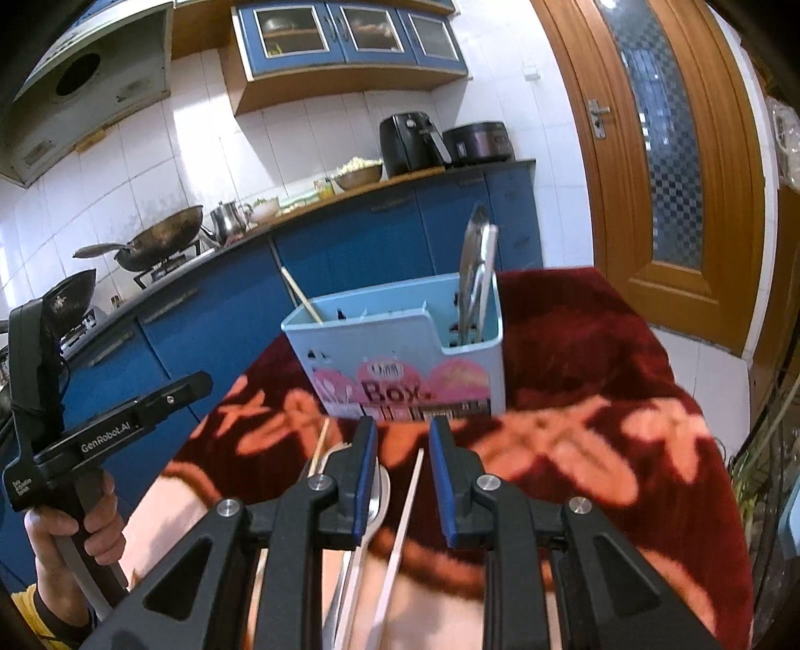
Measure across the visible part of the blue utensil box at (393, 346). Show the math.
Real span: about 12.7 cm
Edge pixels: (388, 284), (400, 420)
Span in the image = sqrt((400 - 388)^2 + (420 - 284)^2) = 137 px
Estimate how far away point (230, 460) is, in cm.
28.3
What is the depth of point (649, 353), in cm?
23.9
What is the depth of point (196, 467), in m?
0.282
